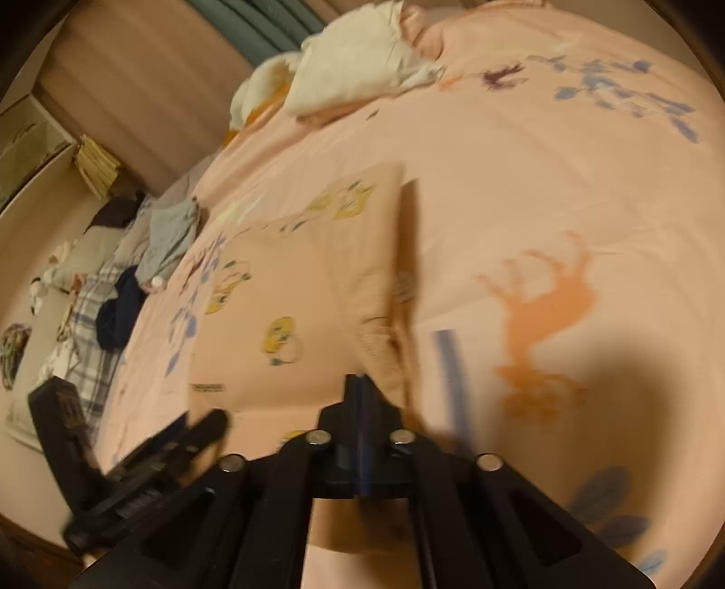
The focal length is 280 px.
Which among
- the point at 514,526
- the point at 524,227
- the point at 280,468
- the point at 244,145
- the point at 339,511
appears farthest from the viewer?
the point at 244,145

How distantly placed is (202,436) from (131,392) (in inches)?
18.16

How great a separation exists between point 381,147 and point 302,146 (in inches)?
10.46

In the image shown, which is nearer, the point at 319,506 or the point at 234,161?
the point at 319,506

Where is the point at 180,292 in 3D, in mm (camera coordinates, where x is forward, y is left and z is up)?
(455, 351, 33)

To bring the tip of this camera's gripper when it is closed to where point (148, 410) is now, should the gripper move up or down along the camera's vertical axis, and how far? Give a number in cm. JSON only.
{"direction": "down", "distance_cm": 10.7}

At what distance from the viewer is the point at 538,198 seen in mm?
126

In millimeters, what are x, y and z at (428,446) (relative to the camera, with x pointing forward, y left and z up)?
(74, -20, -41)

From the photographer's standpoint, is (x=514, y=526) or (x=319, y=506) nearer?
(x=514, y=526)

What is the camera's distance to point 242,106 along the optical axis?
24.87 inches

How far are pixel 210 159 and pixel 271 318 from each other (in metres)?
1.351

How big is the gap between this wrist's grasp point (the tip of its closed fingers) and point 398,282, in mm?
60

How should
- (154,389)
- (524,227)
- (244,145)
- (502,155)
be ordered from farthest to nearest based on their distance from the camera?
(244,145) → (154,389) → (502,155) → (524,227)

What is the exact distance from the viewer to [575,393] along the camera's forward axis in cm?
7.6

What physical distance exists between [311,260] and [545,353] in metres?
0.128

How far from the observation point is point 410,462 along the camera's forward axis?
0.071m

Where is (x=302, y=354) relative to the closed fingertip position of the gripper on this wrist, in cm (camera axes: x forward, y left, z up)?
(0.5, 3.1, 1.5)

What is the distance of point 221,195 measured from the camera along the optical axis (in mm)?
604

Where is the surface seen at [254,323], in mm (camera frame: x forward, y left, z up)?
(159, 64, -8)

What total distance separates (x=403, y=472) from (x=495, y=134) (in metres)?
0.237

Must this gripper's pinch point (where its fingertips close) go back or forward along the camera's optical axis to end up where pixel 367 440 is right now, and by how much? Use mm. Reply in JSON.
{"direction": "back", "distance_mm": 48}

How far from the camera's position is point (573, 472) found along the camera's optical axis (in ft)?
0.204

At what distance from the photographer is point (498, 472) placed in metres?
0.061

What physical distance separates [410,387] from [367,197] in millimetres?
110

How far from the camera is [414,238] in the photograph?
0.541 feet

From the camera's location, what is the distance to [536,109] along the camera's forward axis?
16.3 centimetres

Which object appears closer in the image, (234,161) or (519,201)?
(519,201)
